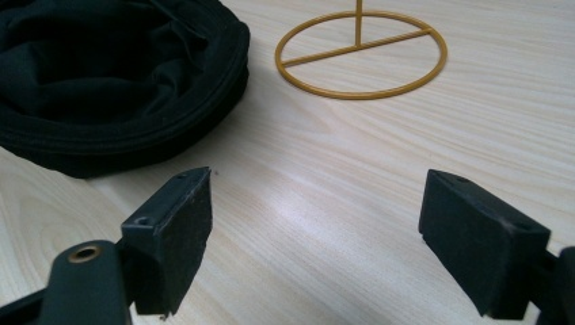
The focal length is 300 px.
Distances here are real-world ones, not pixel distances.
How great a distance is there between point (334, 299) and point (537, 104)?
203 mm

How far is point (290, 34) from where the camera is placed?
318mm

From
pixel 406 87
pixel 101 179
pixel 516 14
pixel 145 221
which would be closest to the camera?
pixel 145 221

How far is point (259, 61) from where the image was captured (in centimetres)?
29.3

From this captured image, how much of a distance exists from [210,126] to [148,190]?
0.066 meters

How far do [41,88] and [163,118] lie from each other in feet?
0.263

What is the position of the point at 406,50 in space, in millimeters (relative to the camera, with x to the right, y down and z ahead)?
(111, -104, 274)

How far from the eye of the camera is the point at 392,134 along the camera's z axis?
0.207m

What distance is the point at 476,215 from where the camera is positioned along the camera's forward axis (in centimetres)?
7.3

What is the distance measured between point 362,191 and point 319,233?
0.038 m

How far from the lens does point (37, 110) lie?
0.180 meters

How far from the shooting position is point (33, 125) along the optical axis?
161 millimetres

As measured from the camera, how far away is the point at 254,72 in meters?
0.282

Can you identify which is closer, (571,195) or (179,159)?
(571,195)

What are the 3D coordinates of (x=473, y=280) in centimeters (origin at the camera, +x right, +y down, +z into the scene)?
(4.7, 3.0, 7.4)

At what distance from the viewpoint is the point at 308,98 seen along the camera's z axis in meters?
0.246

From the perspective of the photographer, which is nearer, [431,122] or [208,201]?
[208,201]
